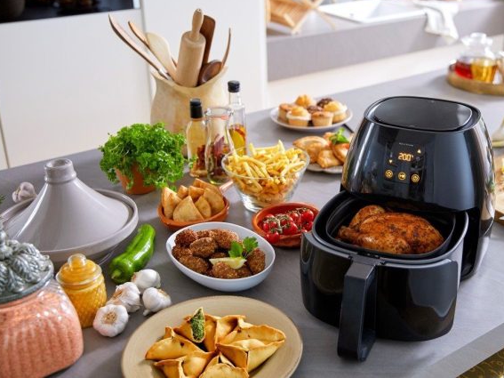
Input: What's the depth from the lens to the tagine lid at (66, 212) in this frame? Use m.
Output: 1.732
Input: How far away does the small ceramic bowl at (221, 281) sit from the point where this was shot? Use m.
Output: 1.711
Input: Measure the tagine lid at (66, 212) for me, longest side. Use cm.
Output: 21.6
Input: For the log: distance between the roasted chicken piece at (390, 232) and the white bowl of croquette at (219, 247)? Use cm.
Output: 31.4
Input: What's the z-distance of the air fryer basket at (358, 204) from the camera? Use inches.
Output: 70.6
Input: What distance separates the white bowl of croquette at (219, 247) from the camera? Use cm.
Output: 178.9
